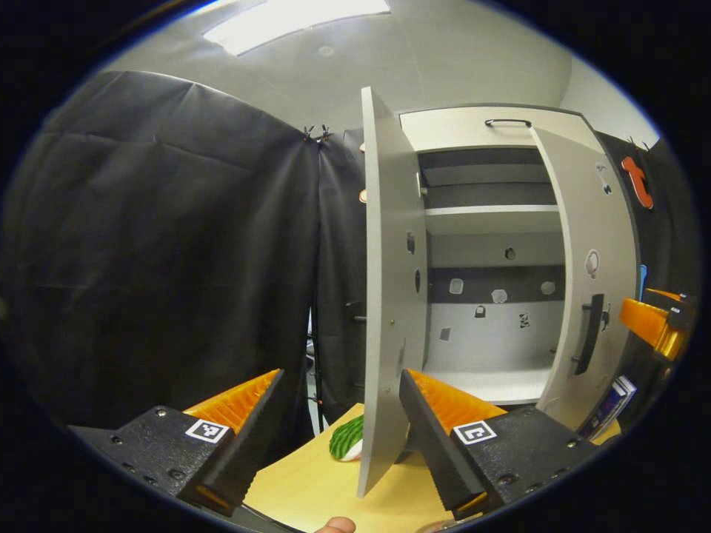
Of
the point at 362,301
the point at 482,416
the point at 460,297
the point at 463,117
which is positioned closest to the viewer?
the point at 482,416

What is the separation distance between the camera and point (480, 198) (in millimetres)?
623

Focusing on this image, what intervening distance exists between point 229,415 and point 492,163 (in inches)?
26.04

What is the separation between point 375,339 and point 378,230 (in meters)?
0.114

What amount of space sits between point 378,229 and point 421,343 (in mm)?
278

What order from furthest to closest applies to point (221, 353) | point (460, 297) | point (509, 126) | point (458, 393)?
1. point (460, 297)
2. point (221, 353)
3. point (509, 126)
4. point (458, 393)

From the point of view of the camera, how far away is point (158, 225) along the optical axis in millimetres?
369

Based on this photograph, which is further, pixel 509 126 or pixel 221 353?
pixel 221 353

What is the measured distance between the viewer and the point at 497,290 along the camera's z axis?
591 millimetres

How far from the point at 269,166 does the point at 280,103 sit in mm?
1414

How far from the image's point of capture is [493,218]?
0.448 meters

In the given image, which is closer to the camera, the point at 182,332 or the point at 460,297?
the point at 182,332

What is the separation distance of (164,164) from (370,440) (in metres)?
0.691

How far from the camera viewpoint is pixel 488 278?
60.5cm

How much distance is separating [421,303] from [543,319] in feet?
1.563

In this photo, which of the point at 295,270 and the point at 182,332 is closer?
the point at 182,332

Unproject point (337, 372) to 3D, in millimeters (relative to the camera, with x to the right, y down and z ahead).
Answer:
(-65, 452, 804)

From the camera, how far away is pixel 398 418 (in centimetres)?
28.3

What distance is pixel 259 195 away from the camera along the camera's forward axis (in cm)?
61.1

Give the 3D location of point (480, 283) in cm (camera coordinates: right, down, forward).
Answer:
(36.1, 5.3, 61.6)

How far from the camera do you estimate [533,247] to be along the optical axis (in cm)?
54.3

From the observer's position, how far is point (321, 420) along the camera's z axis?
2.793 feet

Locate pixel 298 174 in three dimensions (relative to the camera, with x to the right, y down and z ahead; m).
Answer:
(-0.195, -0.367, 0.753)
